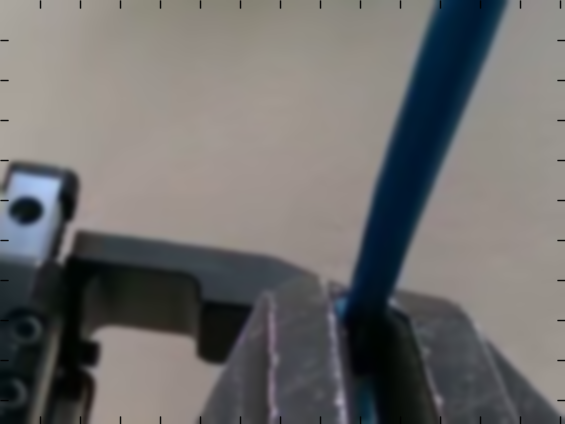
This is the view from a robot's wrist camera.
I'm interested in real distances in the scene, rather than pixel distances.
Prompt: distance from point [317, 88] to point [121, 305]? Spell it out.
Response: nine centimetres

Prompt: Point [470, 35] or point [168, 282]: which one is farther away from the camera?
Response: point [168, 282]

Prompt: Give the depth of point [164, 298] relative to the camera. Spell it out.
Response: fourteen centimetres

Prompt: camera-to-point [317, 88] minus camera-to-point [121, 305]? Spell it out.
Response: six centimetres

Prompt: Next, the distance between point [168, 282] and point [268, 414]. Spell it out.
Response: seven centimetres

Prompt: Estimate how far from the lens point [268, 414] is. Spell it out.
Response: seven centimetres

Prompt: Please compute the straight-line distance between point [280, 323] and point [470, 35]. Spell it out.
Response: four centimetres

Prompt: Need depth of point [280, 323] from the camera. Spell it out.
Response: nine centimetres

